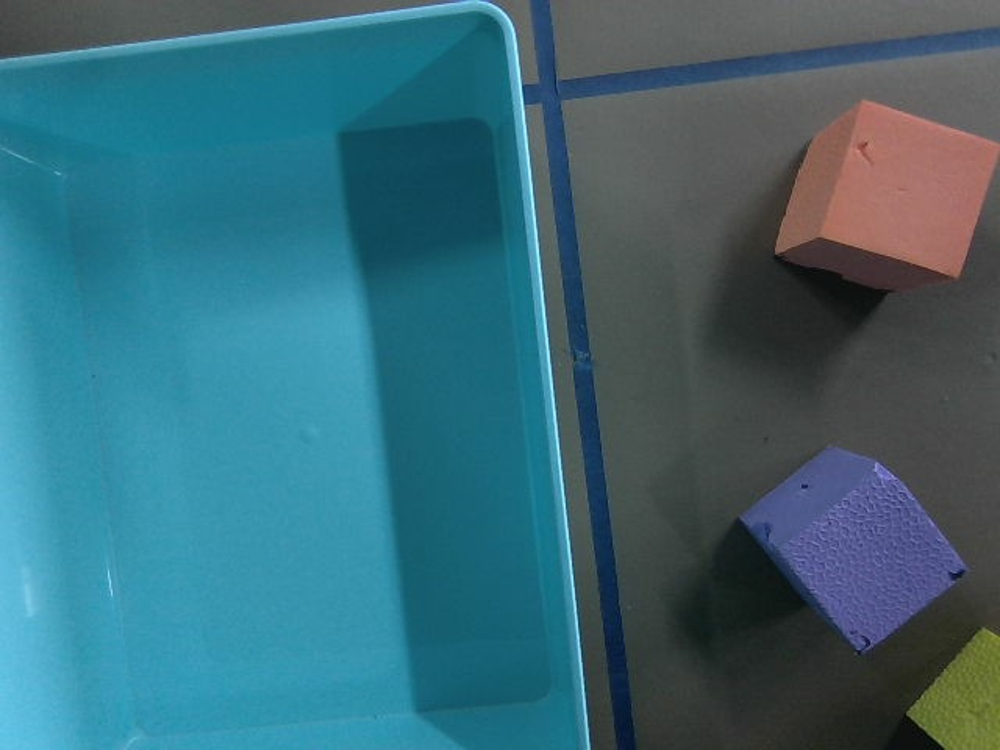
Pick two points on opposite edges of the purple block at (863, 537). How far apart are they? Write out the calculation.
Physical size ≈ 6.5 cm
Edges: (798, 591), (913, 496)
Apparent size = √((913 − 798)² + (591 − 496)²) = 149 px
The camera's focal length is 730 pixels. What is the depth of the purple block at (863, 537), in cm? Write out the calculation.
Depth = focal length × physical size ÷ apparent size = 730 × 6.5 ÷ 149 = 31.8 cm
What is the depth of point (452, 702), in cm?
37.9
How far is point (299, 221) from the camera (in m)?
0.37
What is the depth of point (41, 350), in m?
0.34
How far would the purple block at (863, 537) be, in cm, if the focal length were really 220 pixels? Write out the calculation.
Depth = focal length × physical size ÷ apparent size = 220 × 6.5 ÷ 149 = 9.6 cm
